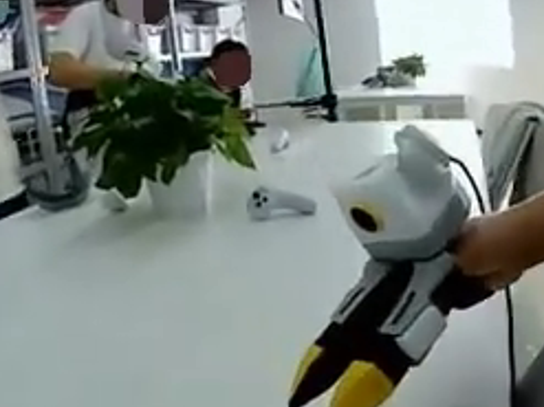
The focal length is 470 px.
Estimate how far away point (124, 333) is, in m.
0.531
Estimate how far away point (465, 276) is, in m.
0.309
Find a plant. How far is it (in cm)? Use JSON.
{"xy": [148, 124], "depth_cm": 85.0}
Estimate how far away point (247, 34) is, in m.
5.504
